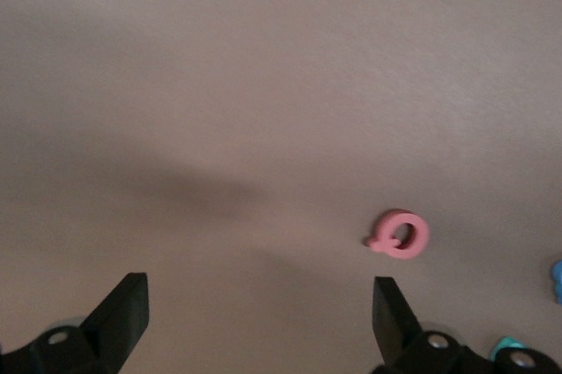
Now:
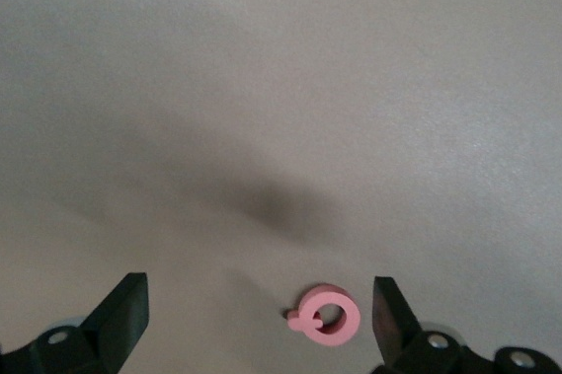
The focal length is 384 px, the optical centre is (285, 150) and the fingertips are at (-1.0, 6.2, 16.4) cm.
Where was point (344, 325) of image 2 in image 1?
[416, 238]
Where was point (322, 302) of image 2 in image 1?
[396, 223]
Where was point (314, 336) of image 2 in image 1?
[394, 253]
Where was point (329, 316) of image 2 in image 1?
[401, 235]
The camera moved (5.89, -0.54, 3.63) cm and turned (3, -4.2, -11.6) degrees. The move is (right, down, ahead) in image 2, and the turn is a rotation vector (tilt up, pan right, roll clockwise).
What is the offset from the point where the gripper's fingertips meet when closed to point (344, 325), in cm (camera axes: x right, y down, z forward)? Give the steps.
Same point in image 1: (416, 238)
Lens distortion: small
Without the rotation = (416, 238) rotated by (-3, 4.2, 11.6) degrees = (427, 291)
Parallax in x = 427 - 344 = 83 px
Pixels from centre = 427 - 285 = 142 px
Depth = (focal length * move right - pixels from centre * move ahead) / parallax = (384 * 5.89 - 142 * 3.63) / 83 = (2261.76 - 515.46) / 83 = 1746.3 / 83 = 21.0 cm
Right of the camera = (x - centre x) * depth / focal length = (344 - 285) * 21.0 / 384 = 3.2 cm
Down from the camera = (y - centre y) * depth / focal length = (325 - 150) * 21.0 / 384 = 9.6 cm
From the fingertips = (right, down, depth) - fingertips = (3.2, 9.6, 21.0) - (-1.0, 6.2, 16.4) = (4.2, 3.4, 4.6) cm
If I closed now, would that point be between the fingertips? no
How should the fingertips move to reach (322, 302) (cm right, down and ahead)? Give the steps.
Same point in image 1: (396, 223)
Lens distortion: small
Without the rotation = (396, 223) rotated by (-3, 4.2, 11.6) degrees = (409, 270)
Parallax in x = 409 - 322 = 87 px
Pixels from centre = 409 - 285 = 124 px
Depth = (focal length * move right - pixels from centre * move ahead) / parallax = (384 * 5.89 - 124 * 3.63) / 87 = (2261.76 - 450.12) / 87 = 1811.64 / 87 = 20.8 cm
Right of the camera = (x - centre x) * depth / focal length = (322 - 285) * 20.8 / 384 = 2.0 cm
Down from the camera = (y - centre y) * depth / focal length = (302 - 150) * 20.8 / 384 = 8.2 cm
From the fingertips = (right, down, depth) - fingertips = (2.0, 8.2, 20.8) - (-1.0, 6.2, 16.4) = (3.0, 2.0, 4.4) cm
If I closed now, would that point be between the fingertips? no
